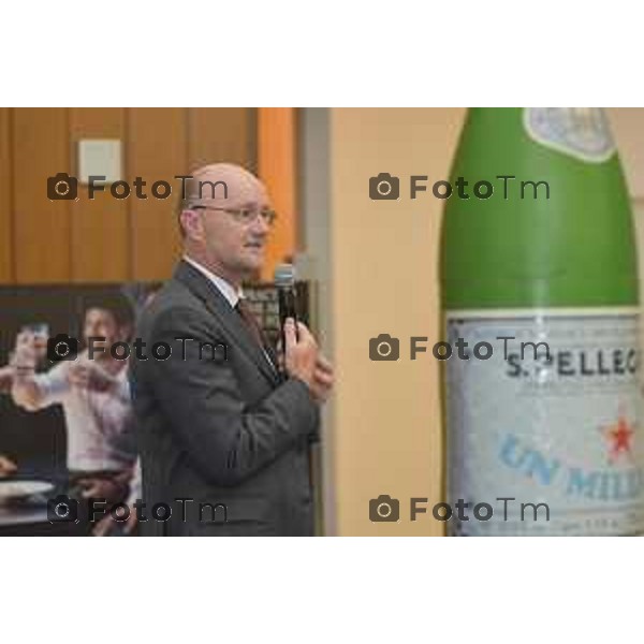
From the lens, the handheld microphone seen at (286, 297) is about 335 centimeters away.
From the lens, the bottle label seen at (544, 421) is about 324 centimeters away.
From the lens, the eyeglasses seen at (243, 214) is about 318 centimeters away.
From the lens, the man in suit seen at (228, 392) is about 304 centimeters away.
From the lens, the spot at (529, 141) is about 347 centimeters away.
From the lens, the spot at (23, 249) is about 401 centimeters away.
